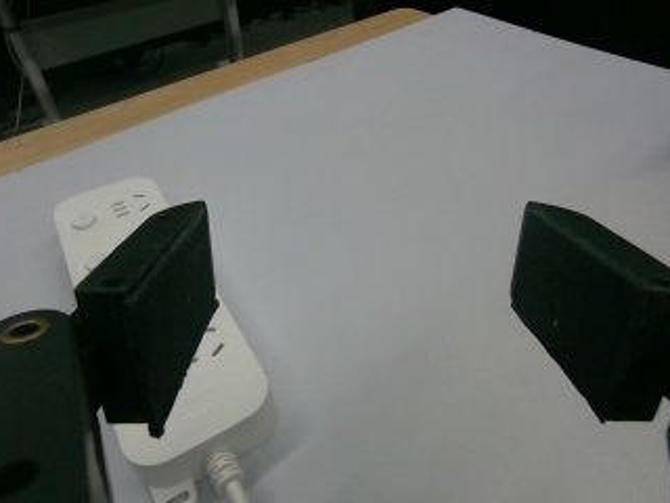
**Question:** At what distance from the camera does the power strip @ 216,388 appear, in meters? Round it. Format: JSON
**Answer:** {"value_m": 0.21}

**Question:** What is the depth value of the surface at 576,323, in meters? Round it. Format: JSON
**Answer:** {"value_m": 0.09}

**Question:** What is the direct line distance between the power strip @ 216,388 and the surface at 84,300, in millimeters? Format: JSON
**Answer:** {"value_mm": 149}

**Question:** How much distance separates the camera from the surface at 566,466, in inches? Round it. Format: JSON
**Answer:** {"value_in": 8}

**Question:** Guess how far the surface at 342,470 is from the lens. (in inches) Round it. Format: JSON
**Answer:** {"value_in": 8}

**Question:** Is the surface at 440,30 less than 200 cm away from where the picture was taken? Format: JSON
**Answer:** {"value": true}

